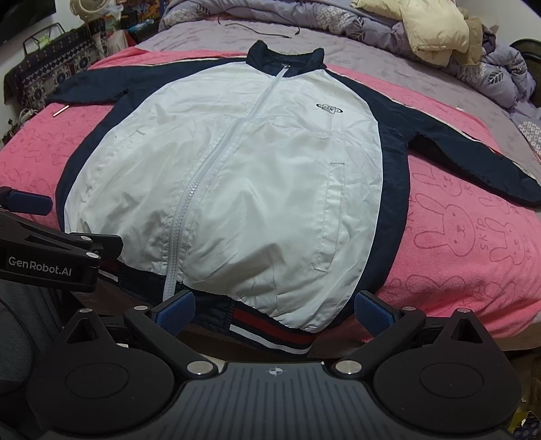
(1) Tell me: the spot at pixel (282, 104) or the spot at pixel (64, 172), which is nearer the camera?
Solution: The spot at pixel (64, 172) is nearer.
(2) At what distance from the camera does the spot at pixel (430, 290) appear?
Solution: It's roughly 0.244 m from the lens.
(3) So how far away from us is the spot at pixel (257, 225) in this picture?
Solution: About 0.234 m from the camera.
(4) What is the distance between the camera and the spot at pixel (246, 291)?
Solution: 0.246 m, roughly.
